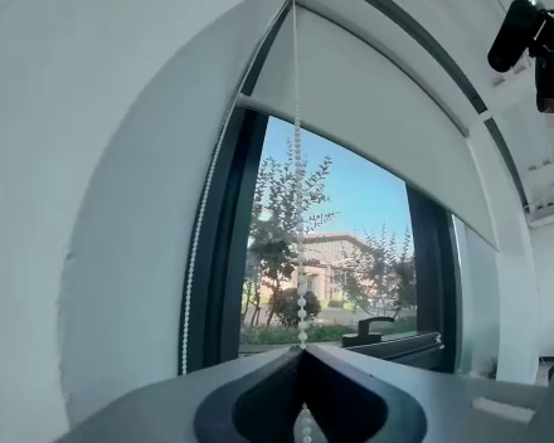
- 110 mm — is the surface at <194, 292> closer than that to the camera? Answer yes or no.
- no
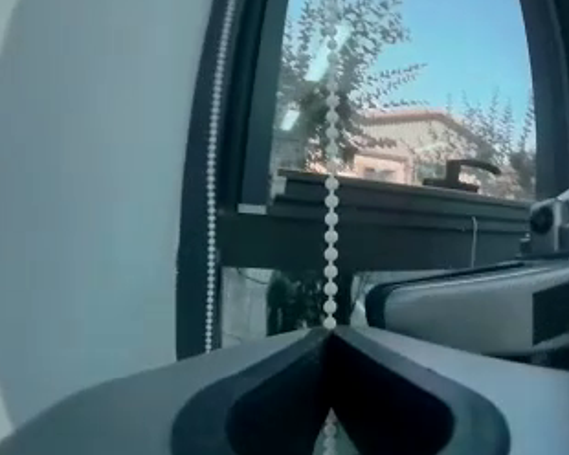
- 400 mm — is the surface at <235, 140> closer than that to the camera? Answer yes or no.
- yes
